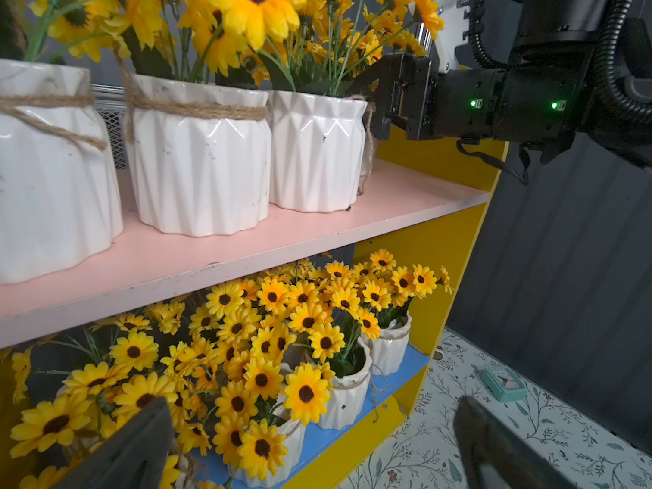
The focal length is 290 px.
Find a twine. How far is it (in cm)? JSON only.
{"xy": [204, 110], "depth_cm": 15.2}
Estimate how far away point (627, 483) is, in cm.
47.7
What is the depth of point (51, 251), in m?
0.127
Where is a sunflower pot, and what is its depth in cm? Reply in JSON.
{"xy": [8, 195], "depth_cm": 11.0}
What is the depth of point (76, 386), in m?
0.183
